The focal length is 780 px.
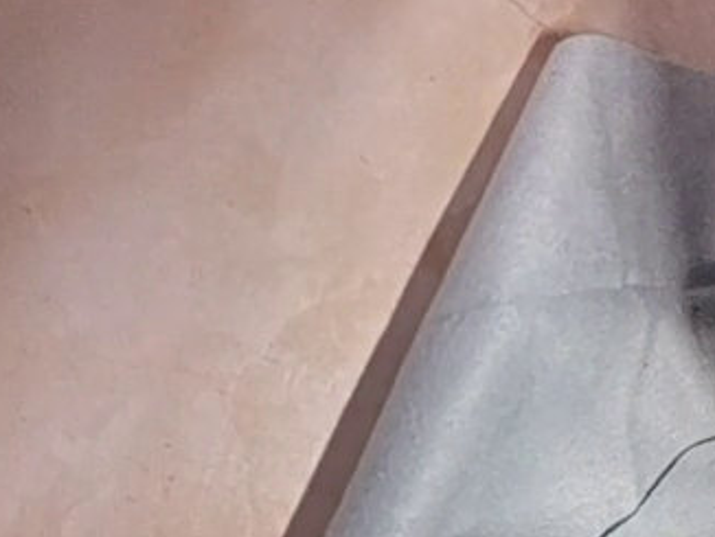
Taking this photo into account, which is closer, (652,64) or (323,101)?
(323,101)

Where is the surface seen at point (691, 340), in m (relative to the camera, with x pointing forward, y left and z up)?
(0.118, -0.055, -0.011)

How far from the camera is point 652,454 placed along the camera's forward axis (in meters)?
0.113

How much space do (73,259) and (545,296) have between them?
0.064m

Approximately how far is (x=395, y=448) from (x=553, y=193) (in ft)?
0.143

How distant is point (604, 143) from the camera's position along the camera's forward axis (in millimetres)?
116

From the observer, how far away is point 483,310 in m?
0.104

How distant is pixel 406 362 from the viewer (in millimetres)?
102

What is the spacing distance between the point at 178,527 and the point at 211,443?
0.011m

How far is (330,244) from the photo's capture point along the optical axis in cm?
10.1

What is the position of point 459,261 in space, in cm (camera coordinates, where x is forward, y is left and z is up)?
(10.6, -1.4, 0.1)

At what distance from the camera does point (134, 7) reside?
0.313 feet

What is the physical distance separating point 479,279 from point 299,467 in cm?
3.5

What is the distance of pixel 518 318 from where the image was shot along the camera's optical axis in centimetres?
10.5

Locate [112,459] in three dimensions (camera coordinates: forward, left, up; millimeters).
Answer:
(87, 29, -22)

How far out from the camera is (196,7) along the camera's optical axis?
0.323 ft

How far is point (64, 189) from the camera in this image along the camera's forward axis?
0.090 metres

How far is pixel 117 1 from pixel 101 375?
4.8 cm

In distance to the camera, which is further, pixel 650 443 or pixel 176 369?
pixel 650 443

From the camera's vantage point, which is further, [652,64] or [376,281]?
[652,64]
